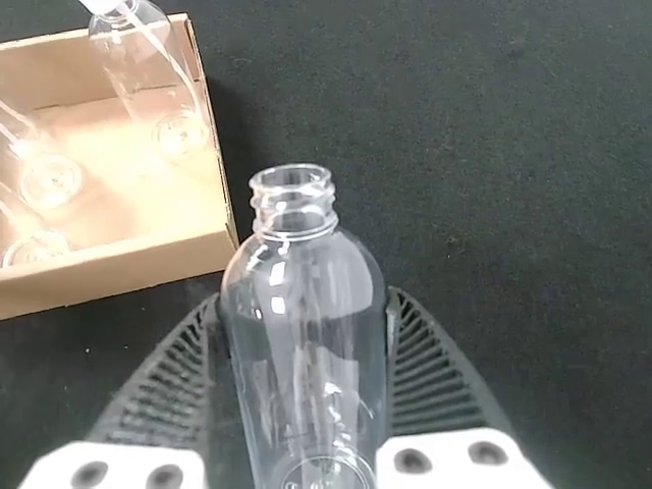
Of the point at (390, 82) and the point at (158, 329), the shallower in depth is the point at (158, 329).
Of the point at (627, 85) and the point at (150, 324), the camera is farther from the point at (627, 85).
The point at (627, 85) lies at a distance from the point at (390, 82) of about 16 cm.
The distance between the lens and the point at (136, 247) is 23 cm.
The actual distance between the point at (158, 329) and the point at (620, 137) is close to 31 cm.
